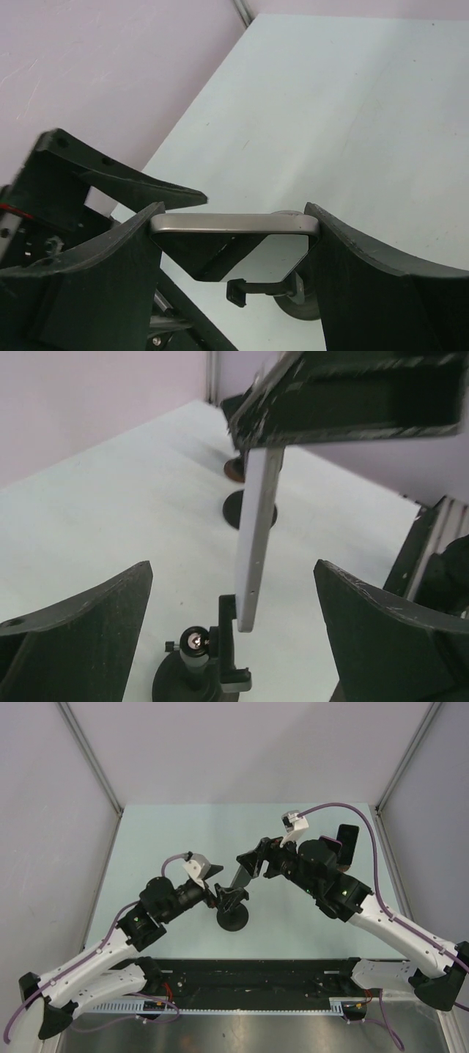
Q: Do I correct left or right to get aligned with the phone at (256,541)?
A: right
Q: If I'm looking through this camera, how far away is the phone at (256,541)? Round it.
A: 0.14 metres
